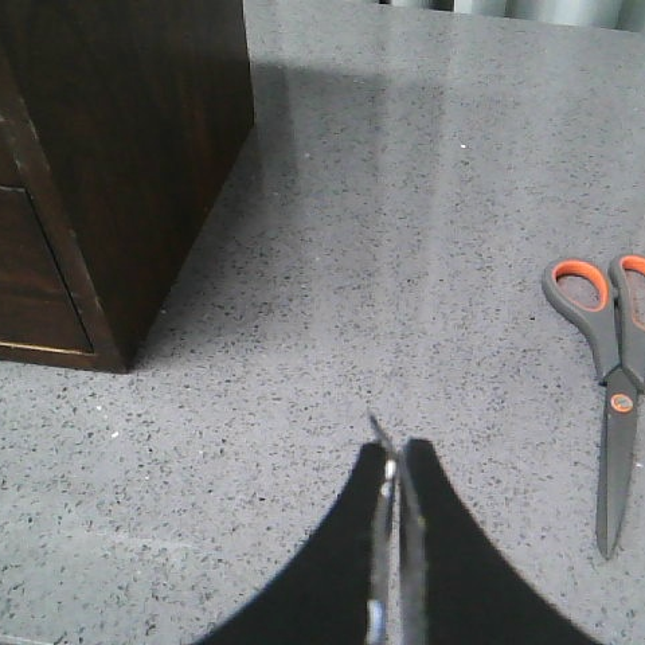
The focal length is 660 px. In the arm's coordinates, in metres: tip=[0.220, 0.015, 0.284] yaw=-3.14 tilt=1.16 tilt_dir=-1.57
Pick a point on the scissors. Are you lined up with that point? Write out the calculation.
Scissors: pixel (625, 343)
Going straight down, the gripper lands: below the picture
Gap right in the picture ≈ 0.124 m
Gap up in the picture ≈ 0.183 m
Picture right, in the arm's axes = (cos(yaw), sin(yaw)) = (cos(-3.14), sin(-3.14)) = (-1.000, -0.002)
Picture up, in the arm's axes = (-sin(yaw), cos(yaw)) = (0.002, -1.000)
Move = gap right × picture right + gap up × picture up = 0.124 × (-1.000, -0.002) + 0.183 × (0.002, -1.000) = (-0.124, -0.183) m
New position = tip + move = (0.220, 0.015) + (-0.124, -0.183) = (0.096, -0.168) m
Length of the move = √((-0.124)² + (-0.183)²) = 0.221 m
Lined up (within 0.02 m)? 0.221 ≥ 0.02, so no
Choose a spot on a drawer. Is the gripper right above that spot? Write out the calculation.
Drawer: pixel (18, 301)
Going straight down, the gripper lands: below the picture
Gap right in the picture ≈ -0.175 m
Gap up in the picture ≈ 0.163 m
Picture right, in the arm's axes = (cos(yaw), sin(yaw)) = (cos(-3.14), sin(-3.14)) = (-1.000, -0.002)
Picture up, in the arm's axes = (-sin(yaw), cos(yaw)) = (0.002, -1.000)
Move = gap right × picture right + gap up × picture up = -0.175 × (-1.000, -0.002) + 0.163 × (0.002, -1.000) = (0.175, -0.163) m
New position = tip + move = (0.220, 0.015) + (0.175, -0.163) = (0.395, -0.148) m
Length of the move = √(0.175² + (-0.163)²) = 0.239 m
Lined up (within 0.02 m)? 0.239 ≥ 0.02, so no
